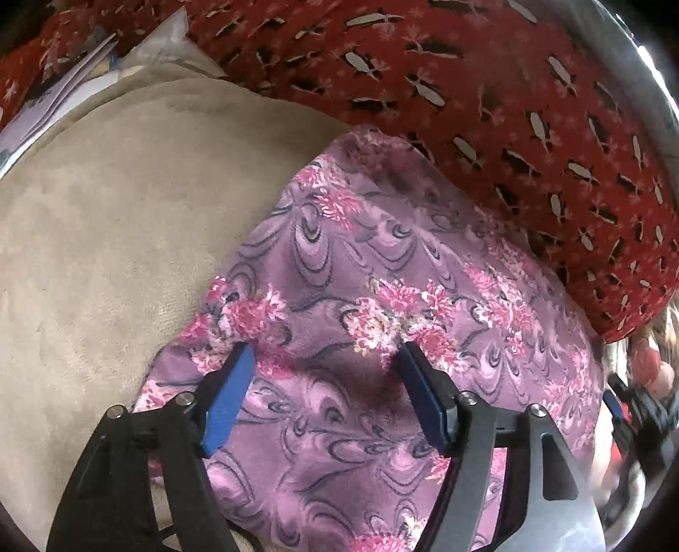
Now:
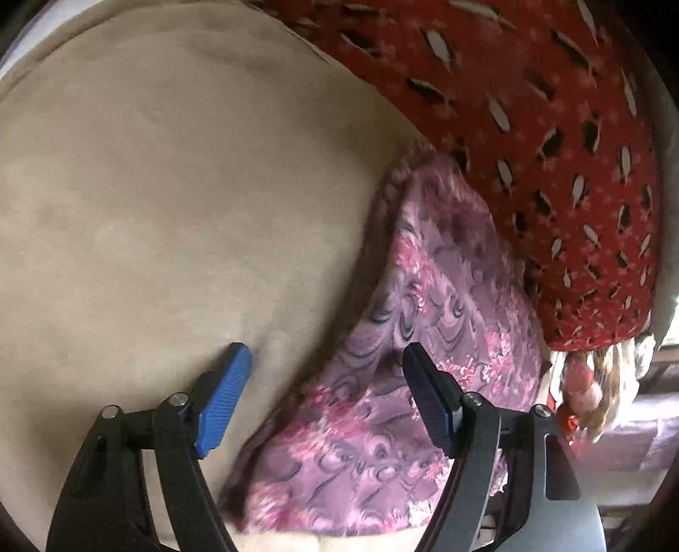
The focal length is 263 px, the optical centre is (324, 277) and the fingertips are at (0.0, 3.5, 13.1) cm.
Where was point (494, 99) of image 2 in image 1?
[418, 82]
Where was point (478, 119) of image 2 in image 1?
[415, 107]
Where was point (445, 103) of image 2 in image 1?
[385, 107]
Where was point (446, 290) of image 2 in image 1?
[379, 216]
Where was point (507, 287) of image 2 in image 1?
[495, 237]
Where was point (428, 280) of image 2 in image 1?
[353, 208]
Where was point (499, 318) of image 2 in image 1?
[490, 264]
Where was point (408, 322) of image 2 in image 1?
[312, 225]
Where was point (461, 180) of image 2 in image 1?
[381, 137]
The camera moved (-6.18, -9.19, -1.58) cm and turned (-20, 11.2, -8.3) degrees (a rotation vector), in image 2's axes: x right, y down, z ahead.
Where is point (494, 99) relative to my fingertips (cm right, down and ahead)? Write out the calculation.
In image 1: (418, 82)
Lens distortion: noticeable, but triangulation still works here
Corrected for the turn = (418, 82) rotated by (20, -11.2, 8.3) degrees = (432, -72)
Shift in y = -72 − 99 = -171 px
Pixels from centre = -72 − 277 = -349 px
Depth = (focal length × move down − pixels from centre × move ahead) / shift = (263 × (-9.19) − (-349) × (-1.58)) / (-171) = (-2416.97 − 551.42) / (-171) = -2968.39 / (-171) = 17.4 cm
Right of the camera ≈ 17.1 cm
Down from the camera ≈ -17.8 cm
Offset = (right, down, depth) − fingertips = (17.1, -17.8, 17.4) − (0.0, 3.5, 13.1) = (17.1, -21.3, 4.3) cm
Between the fingers? no
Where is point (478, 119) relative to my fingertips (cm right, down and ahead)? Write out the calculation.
In image 1: (415, 107)
Lens distortion: noticeable, but triangulation still works here
Corrected for the turn = (415, 107) rotated by (20, -11.2, 8.3) degrees = (419, -30)
Shift in y = -30 − 119 = -149 px
Pixels from centre = -30 − 277 = -307 px
Depth = (focal length × move down − pixels from centre × move ahead) / shift = (263 × (-9.19) − (-307) × (-1.58)) / (-149) = (-2416.97 − 485.06) / (-149) = -2902.03 / (-149) = 19.5 cm
Right of the camera ≈ 15.7 cm
Down from the camera ≈ -16.0 cm
Offset = (right, down, depth) − fingertips = (15.7, -16.0, 19.5) − (0.0, 3.5, 13.1) = (15.7, -19.5, 6.4) cm
Between the fingers? no
